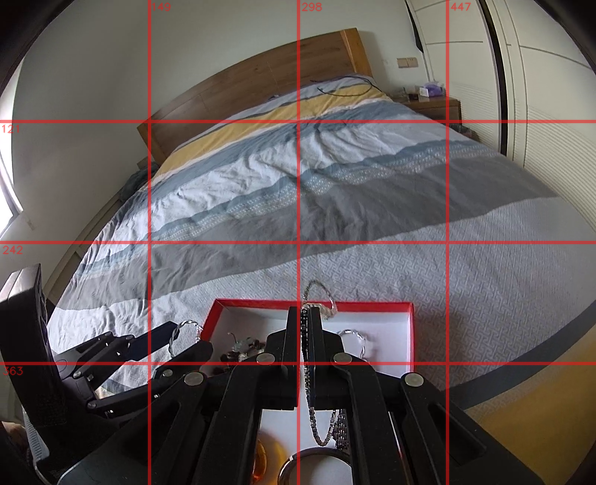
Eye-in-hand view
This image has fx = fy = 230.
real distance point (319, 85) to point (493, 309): 142.1 centimeters
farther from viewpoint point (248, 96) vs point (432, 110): Point (248, 96)
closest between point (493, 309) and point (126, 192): Point (493, 309)
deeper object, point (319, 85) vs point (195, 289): Point (319, 85)
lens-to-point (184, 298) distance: 32.0 centimeters
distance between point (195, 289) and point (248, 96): 153.6 centimeters
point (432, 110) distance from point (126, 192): 242.0 centimeters
